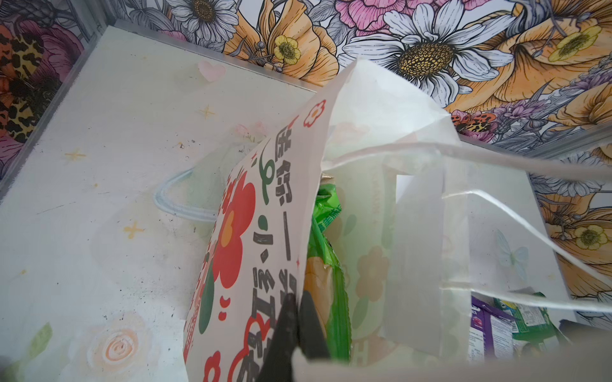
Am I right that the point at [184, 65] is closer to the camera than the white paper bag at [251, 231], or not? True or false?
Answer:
false
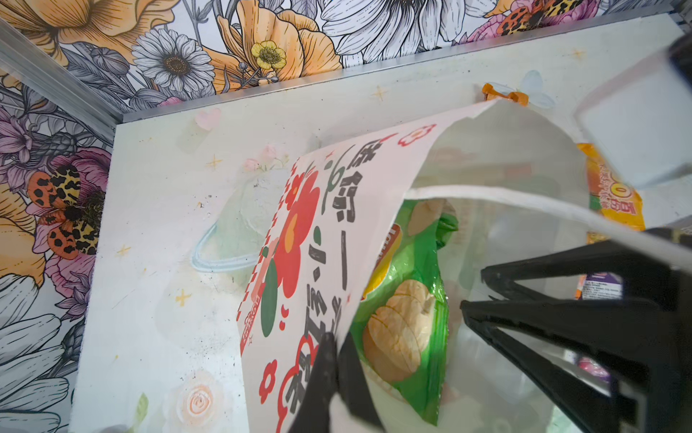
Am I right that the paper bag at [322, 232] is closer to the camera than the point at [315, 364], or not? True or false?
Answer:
false
